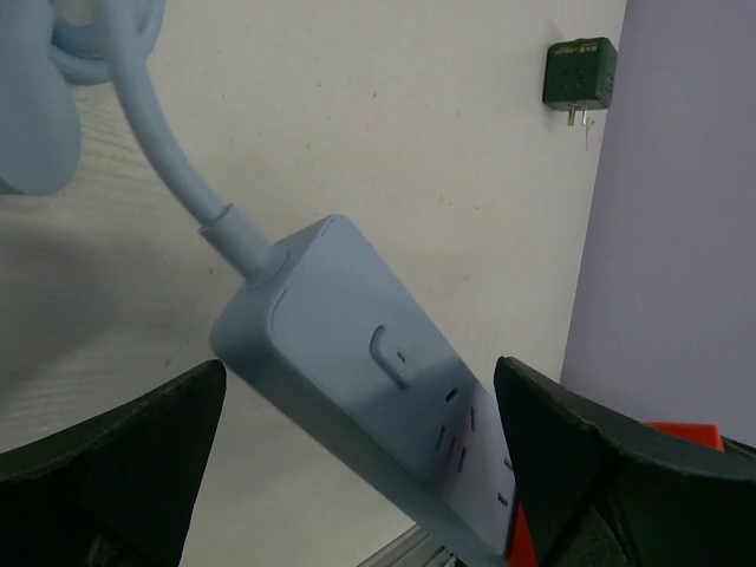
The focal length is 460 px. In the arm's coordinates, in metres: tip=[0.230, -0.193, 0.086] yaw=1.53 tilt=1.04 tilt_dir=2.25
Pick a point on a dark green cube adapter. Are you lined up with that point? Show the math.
Dark green cube adapter: at (581, 65)
Spot straight below the gripper: (360, 363)
Error right in the image ≈ 0.392 m
Error up in the image ≈ 0.166 m
Image right, in the arm's axes = (cos(yaw), sin(yaw)) = (cos(1.53), sin(1.53)) = (0.041, 0.999)
Image up, in the arm's axes = (-sin(yaw), cos(yaw)) = (-0.999, 0.041)
Move = error right × image right + error up × image up = 0.392 × (0.041, 0.999) + 0.166 × (-0.999, 0.041) = (-0.150, 0.398) m
New position = tip + move = (0.230, -0.193) + (-0.150, 0.398) = (0.080, 0.205) m
Distance to move = √((-0.150)² + 0.398²) = 0.425 m
Lined up (within 0.02 m)? 0.425 ≥ 0.02, so no
